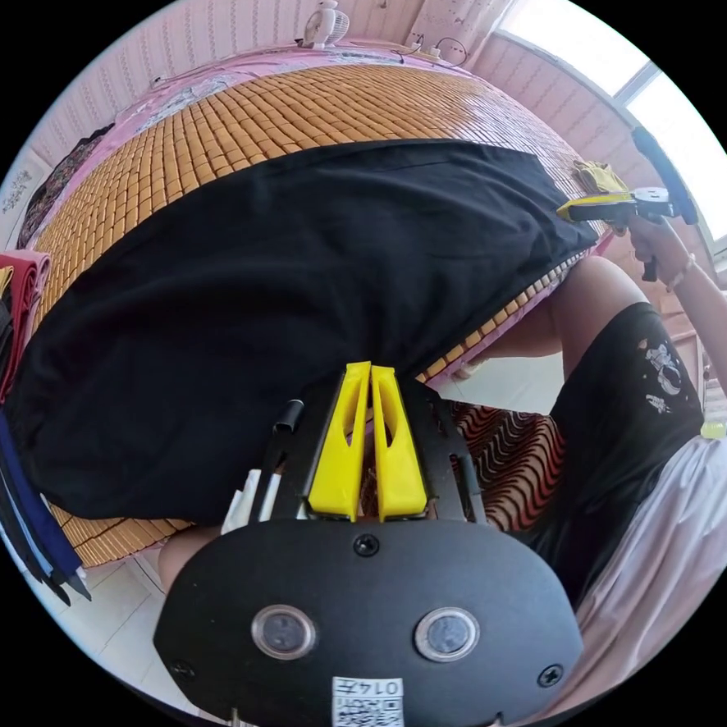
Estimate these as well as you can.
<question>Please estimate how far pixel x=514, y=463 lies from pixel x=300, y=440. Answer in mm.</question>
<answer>280 millimeters</answer>
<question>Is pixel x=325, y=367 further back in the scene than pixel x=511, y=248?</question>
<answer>No</answer>
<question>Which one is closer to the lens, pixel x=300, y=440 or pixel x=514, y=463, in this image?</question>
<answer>Pixel x=300, y=440</answer>
